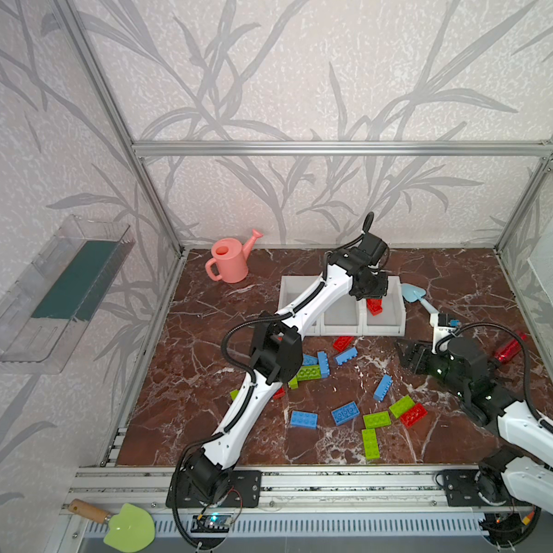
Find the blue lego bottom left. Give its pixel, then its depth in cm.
(298, 419), 83.5 cm
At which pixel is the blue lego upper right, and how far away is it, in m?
(352, 353), 0.936 m
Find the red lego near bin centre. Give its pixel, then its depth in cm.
(342, 344), 95.6 cm
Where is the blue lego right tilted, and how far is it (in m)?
(385, 383), 0.878 m
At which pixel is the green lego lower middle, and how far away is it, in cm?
(379, 420), 84.0 cm
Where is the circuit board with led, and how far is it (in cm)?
(202, 524), 72.8 cm
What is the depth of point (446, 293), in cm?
110.1
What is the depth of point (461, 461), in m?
0.793
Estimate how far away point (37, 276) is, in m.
0.670
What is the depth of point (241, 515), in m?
0.719
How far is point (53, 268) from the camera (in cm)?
71.3
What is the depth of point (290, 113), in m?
0.906
